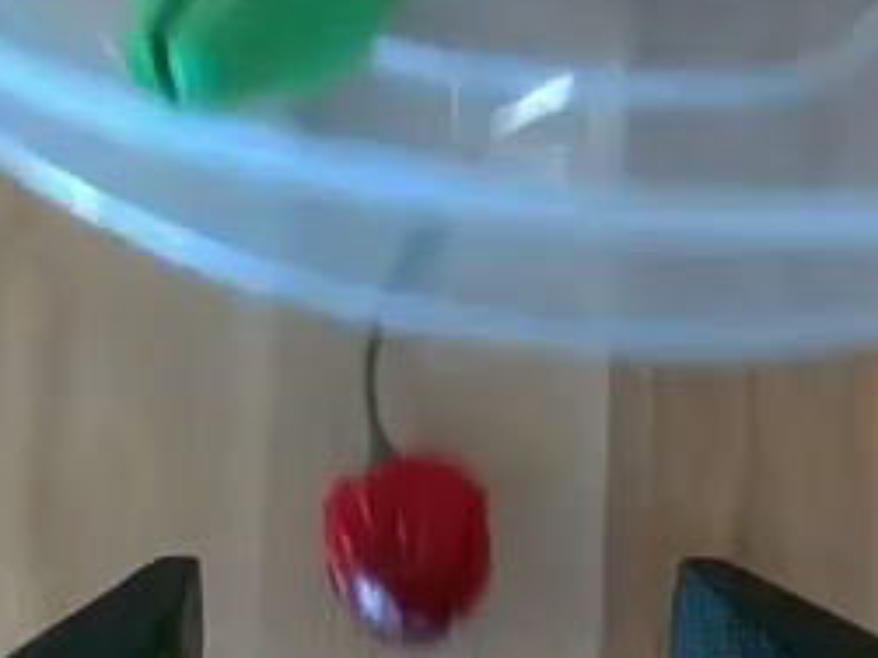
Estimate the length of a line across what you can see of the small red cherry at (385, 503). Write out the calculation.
Real size ≈ 1.9 cm
Endpoints: (323, 547), (449, 458)
Size in pixels = √((449 − 323)² + (547 − 458)²) = 154 px
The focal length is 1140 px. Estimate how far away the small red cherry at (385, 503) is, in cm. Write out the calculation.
Distance from the camera = focal length × real size ÷ size in pixels = 1140 × 1.9 ÷ 154 = 14.1 cm
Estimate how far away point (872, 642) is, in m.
0.087
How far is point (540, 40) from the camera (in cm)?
14.7
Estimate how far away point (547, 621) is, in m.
0.145
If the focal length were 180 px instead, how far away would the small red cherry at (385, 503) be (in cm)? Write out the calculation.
Distance from the camera = focal length × real size ÷ size in pixels = 180 × 1.9 ÷ 154 = 2.2 cm
